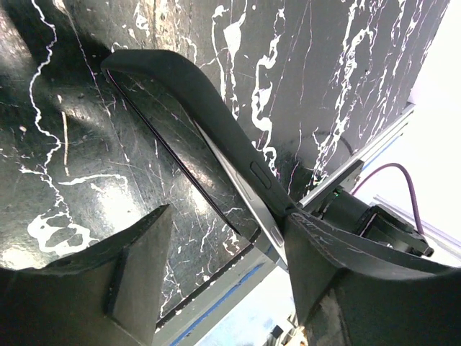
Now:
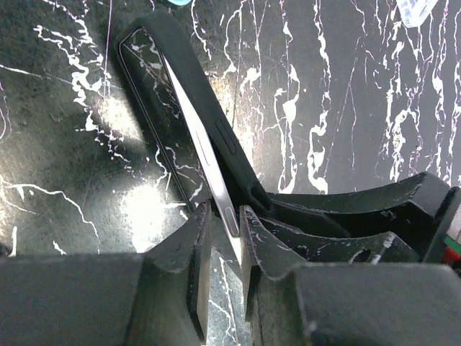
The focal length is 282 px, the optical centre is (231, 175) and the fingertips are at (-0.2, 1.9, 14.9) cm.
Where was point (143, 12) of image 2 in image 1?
out of view
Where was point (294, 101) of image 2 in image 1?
[239, 25]
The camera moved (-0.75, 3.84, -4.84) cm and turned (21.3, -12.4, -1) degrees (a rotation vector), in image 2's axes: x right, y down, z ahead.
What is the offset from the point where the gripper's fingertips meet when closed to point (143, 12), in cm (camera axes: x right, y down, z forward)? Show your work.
In image 1: out of view, so can't triangulate
Depth ≈ 16.4 cm
Right of the camera = (x - centre x) · depth / focal length = (143 - 231) · 16.4 / 282 = -5.1 cm
Down from the camera = (y - centre y) · depth / focal length = (12 - 175) · 16.4 / 282 = -9.5 cm
From the fingertips = (right, down, depth) - fingertips = (-5.1, -9.5, 16.4) - (-0.2, 1.9, 14.9) = (-4.9, -11.4, 1.5) cm
Is that point where the fingertips would close? no
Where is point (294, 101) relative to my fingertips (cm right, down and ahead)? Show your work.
In image 1: (239, 25)
Lens distortion: small
Without the rotation = (239, 25) rotated by (-21.3, 12.4, 1) degrees = (299, 140)
Disparity in y = 140 - 101 = 39 px
Pixels from centre = 140 - 175 = -35 px
Depth = (focal length · move down - pixels from centre · move ahead) / disparity = (282 · 3.84 - (-35) · (-4.84)) / 39 = (1082.88 - 169.4) / 39 = 913.48 / 39 = 23.4 cm
Right of the camera = (x - centre x) · depth / focal length = (294 - 231) · 23.4 / 282 = 5.2 cm
Down from the camera = (y - centre y) · depth / focal length = (101 - 175) · 23.4 / 282 = -6.1 cm
From the fingertips = (right, down, depth) - fingertips = (5.2, -6.1, 23.4) - (-0.2, 1.9, 14.9) = (5.4, -8.0, 8.5) cm
Is that point where the fingertips would close? no
